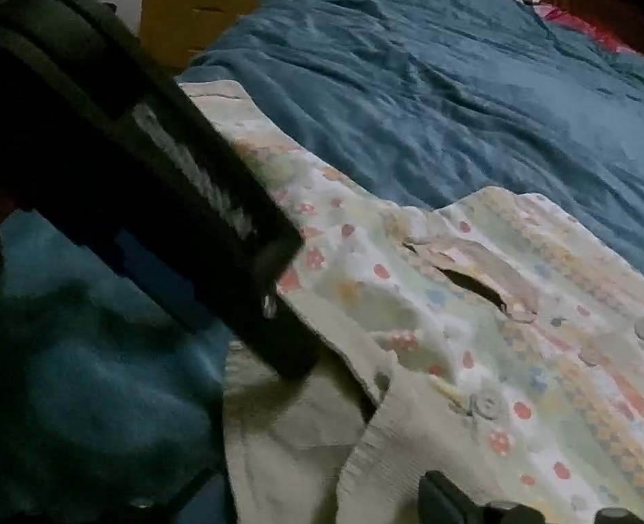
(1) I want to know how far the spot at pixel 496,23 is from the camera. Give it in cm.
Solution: 126.6
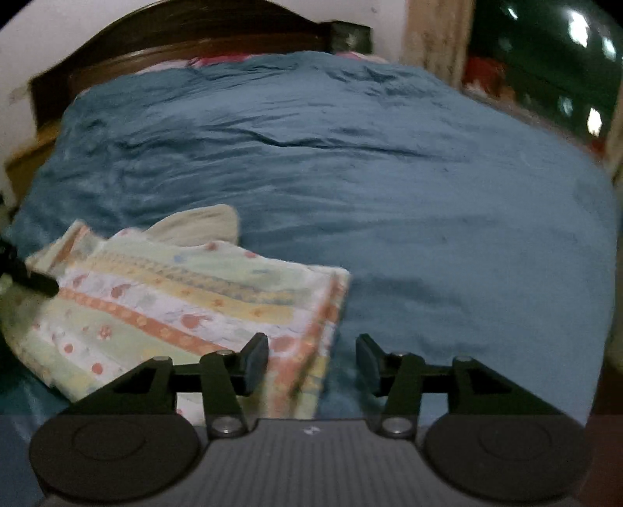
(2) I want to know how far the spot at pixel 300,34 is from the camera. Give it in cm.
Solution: 162.4
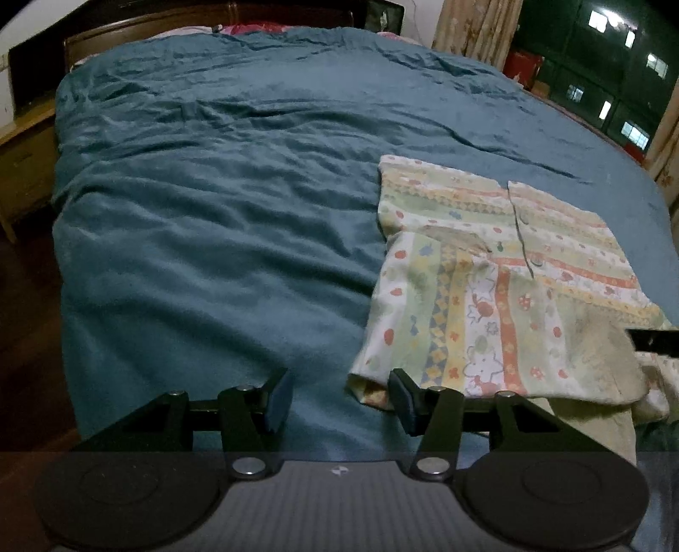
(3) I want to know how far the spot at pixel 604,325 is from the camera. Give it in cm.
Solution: 19.1
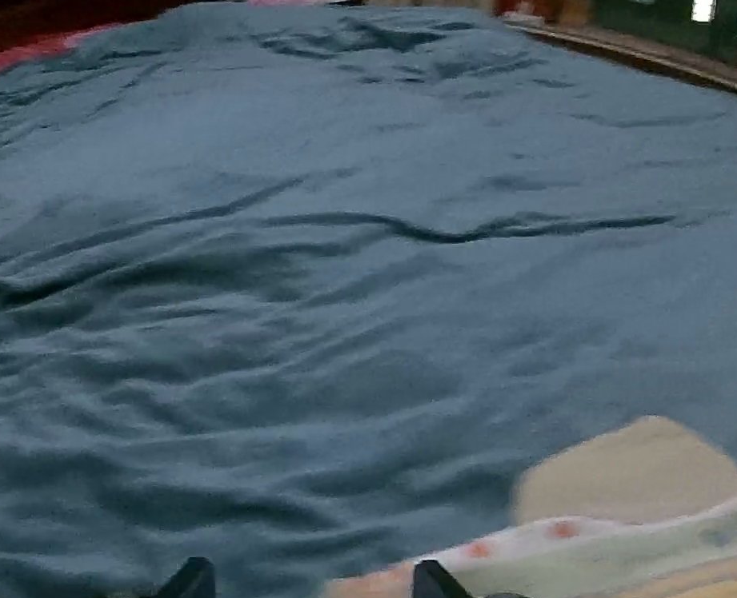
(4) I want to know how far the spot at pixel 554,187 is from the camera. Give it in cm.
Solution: 61.6
